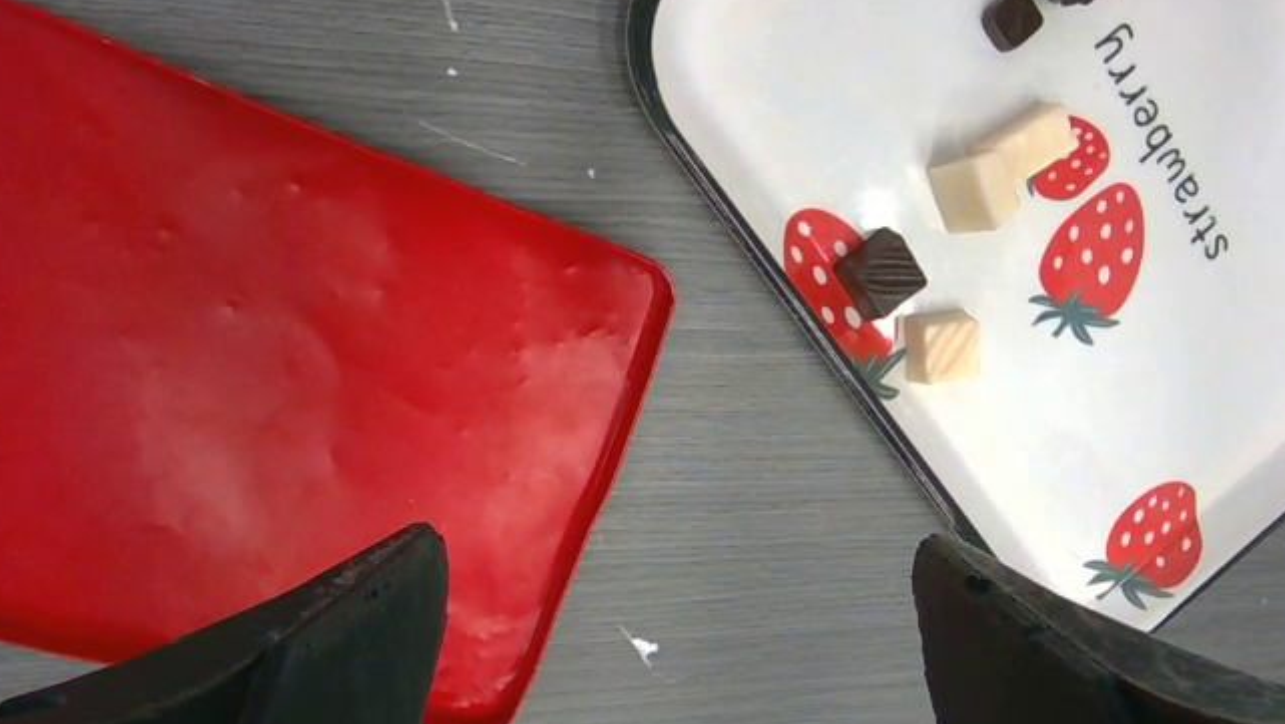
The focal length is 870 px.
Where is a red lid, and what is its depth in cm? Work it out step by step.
Position in the image: (227, 349)
Opposite edges: (90, 655), (283, 118)
Apparent size = sqrt((283 - 90)^2 + (655 - 118)^2) = 571 px
Actual size: about 20.3 cm
Distance = focal length * actual size / apparent size = 870 * 20.3 / 571 = 30.9 cm
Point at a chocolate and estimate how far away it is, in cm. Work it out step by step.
Position in the image: (883, 279)
Opposite edges: (850, 297), (910, 251)
Apparent size = sqrt((910 - 850)^2 + (297 - 251)^2) = 76 px
Actual size: about 2.8 cm
Distance = focal length * actual size / apparent size = 870 * 2.8 / 76 = 32.1 cm
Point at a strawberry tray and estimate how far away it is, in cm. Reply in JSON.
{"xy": [1231, 289], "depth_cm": 37.3}
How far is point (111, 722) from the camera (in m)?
0.067
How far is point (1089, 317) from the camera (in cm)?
36.2
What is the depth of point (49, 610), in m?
0.305
